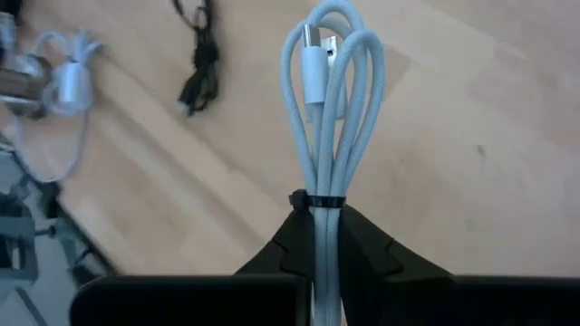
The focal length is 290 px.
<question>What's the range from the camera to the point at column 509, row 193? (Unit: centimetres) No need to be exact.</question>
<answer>23 cm</answer>
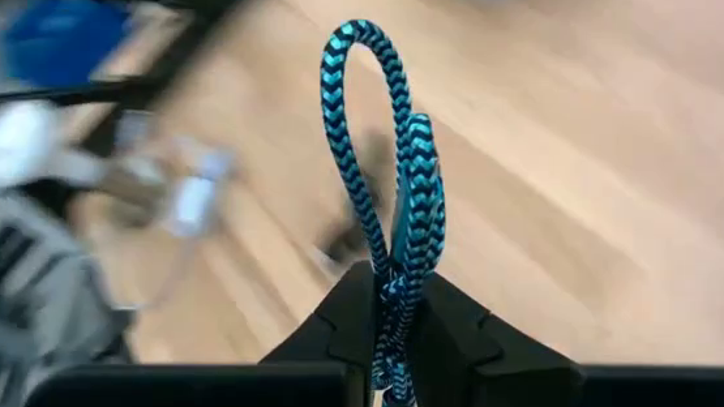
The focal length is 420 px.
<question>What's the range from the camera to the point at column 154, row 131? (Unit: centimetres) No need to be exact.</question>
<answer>59 cm</answer>
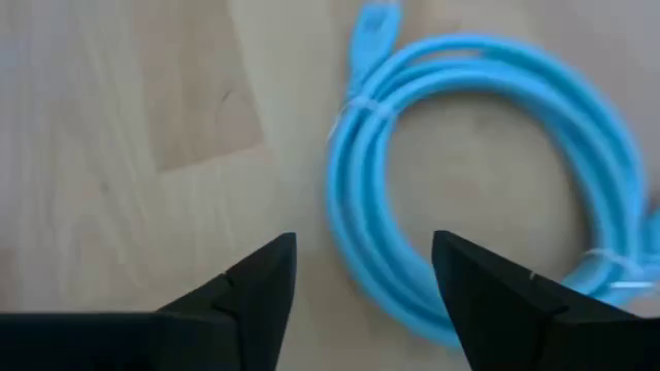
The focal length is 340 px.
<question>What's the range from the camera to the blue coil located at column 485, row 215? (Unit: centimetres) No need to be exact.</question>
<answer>14 cm</answer>
